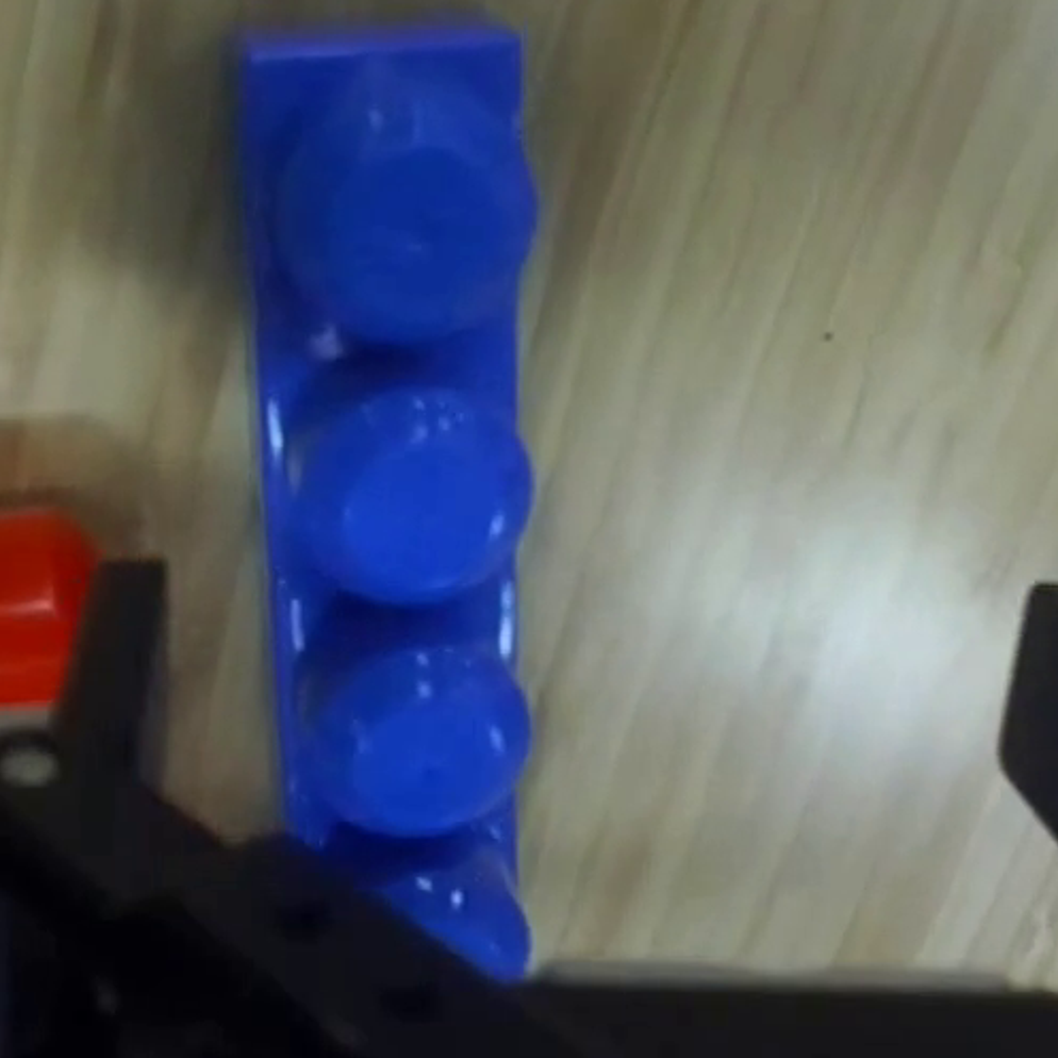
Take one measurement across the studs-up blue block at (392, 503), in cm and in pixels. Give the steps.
Actual size ≈ 3.0 cm
Endpoints: (264, 512), (531, 494)
Size in pixels = √((531 - 264)² + (512 - 494)²) = 268 px
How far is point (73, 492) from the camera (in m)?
0.205
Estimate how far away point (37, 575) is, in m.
0.181
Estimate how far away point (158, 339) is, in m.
0.198
